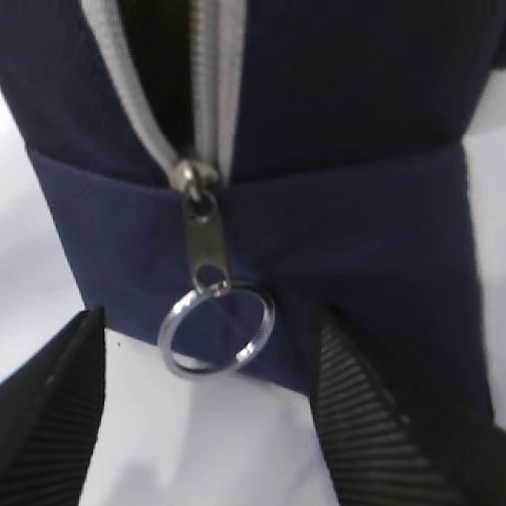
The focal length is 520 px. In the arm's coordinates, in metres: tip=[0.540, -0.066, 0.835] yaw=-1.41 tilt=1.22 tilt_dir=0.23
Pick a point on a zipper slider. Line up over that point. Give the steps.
Zipper slider: at (194, 178)
Spot straight below the gripper: (241, 453)
Offset right in the image ≈ 0.006 m (as if seen from straight overhead; perspective puts the point's pixel left of the landing spot)
Offset up in the image ≈ 0.010 m
Image right, in the arm's axes = (cos(yaw), sin(yaw)) = (cos(-1.41), sin(-1.41)) = (0.160, -0.987)
Image up, in the arm's axes = (-sin(yaw), cos(yaw)) = (0.987, 0.160)
Move = offset right × image right + offset up × image up = 0.006 × (0.160, -0.987) + 0.010 × (0.987, 0.160) = (0.011, -0.004) m
Target = tip + move = (0.540, -0.066) + (0.011, -0.004) = (0.551, -0.070) m
Length of the move = √(0.011² + (-0.004)²) = 0.012 m
Lined up to begin with (within 0.02 m)? 0.012 < 0.02, so yes
